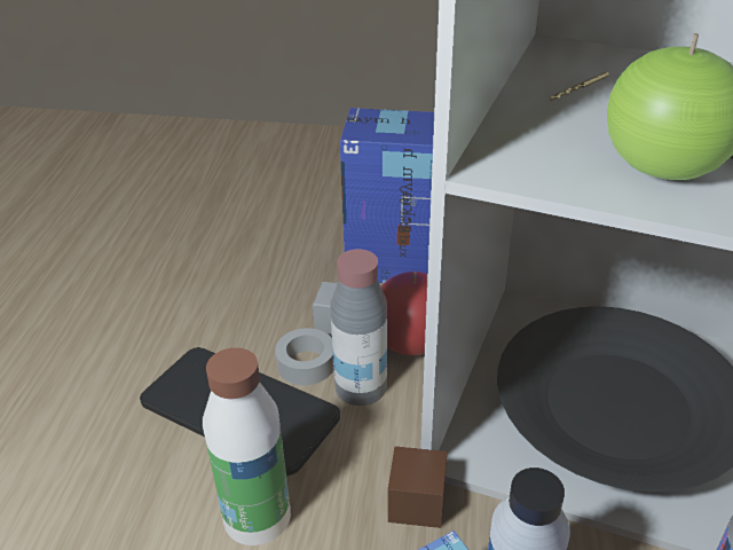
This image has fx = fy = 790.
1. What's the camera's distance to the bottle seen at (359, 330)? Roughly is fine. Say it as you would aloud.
twenty-three inches
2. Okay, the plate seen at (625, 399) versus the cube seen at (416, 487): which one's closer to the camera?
the cube
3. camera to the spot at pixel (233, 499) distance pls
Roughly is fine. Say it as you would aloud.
twenty inches
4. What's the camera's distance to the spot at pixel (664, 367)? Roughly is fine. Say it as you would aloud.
twenty-six inches
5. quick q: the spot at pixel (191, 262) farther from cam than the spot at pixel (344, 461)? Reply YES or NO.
YES
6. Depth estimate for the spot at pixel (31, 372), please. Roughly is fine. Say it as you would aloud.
twenty-seven inches
